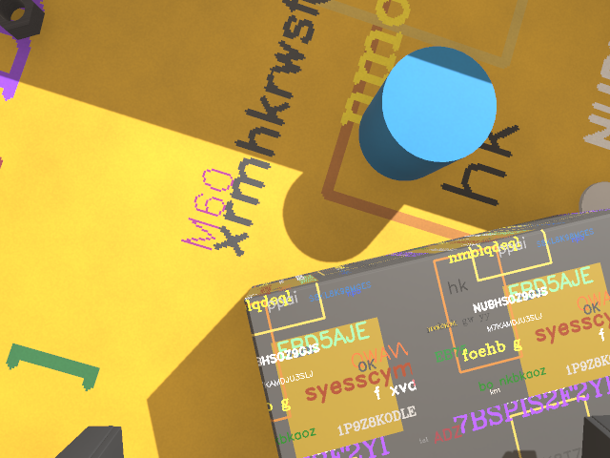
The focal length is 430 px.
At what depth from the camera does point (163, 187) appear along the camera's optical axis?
0.146 metres

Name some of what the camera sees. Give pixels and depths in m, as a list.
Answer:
- cylinder (427, 114): 0.119 m
- nut (26, 23): 0.139 m
- coin (595, 197): 0.154 m
- box (443, 346): 0.108 m

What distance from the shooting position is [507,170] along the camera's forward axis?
15.5 cm

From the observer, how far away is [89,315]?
0.143 meters

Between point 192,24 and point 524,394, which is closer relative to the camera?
point 524,394

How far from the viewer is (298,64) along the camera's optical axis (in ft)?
0.496

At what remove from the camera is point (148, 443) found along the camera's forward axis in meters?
0.142

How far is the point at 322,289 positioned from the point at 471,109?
66 mm

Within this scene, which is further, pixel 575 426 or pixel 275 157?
pixel 275 157

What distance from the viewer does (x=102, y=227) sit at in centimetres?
14.4

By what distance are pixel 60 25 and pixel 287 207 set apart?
9.9cm

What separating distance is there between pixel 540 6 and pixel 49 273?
0.198 meters

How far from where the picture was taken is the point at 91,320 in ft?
0.468

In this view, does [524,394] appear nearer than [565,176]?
Yes

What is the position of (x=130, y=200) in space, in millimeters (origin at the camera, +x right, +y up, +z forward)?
(-59, 10, 145)

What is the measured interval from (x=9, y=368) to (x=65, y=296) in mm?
29

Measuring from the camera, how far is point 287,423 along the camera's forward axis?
4.13 inches

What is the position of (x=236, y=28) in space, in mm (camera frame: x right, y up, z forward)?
(-24, 70, 150)
